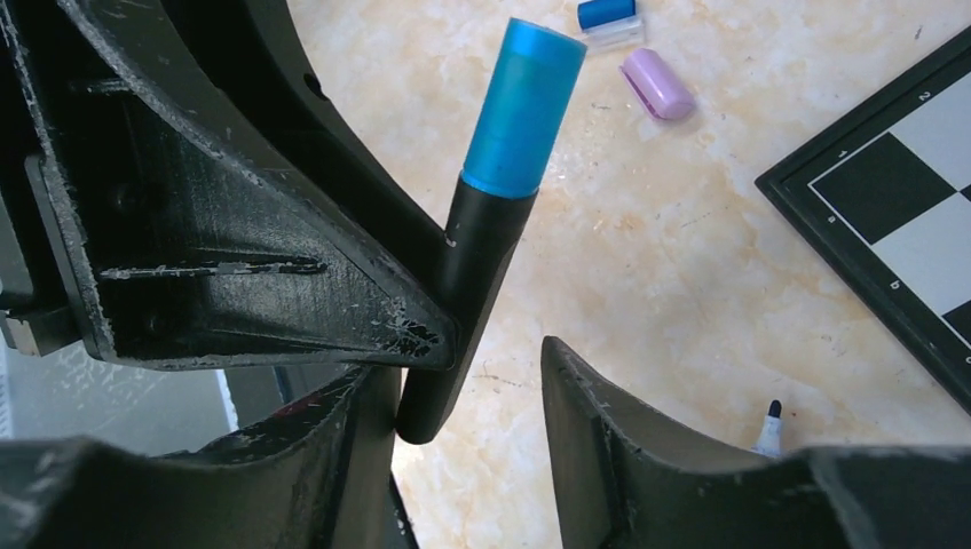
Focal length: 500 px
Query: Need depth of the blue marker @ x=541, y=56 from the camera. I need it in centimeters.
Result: 9 centimeters.
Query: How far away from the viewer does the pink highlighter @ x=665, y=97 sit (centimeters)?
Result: 25 centimeters.
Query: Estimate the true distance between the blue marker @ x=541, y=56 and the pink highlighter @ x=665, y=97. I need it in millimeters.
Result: 188 millimeters.
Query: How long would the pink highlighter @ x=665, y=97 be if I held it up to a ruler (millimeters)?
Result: 43 millimeters.
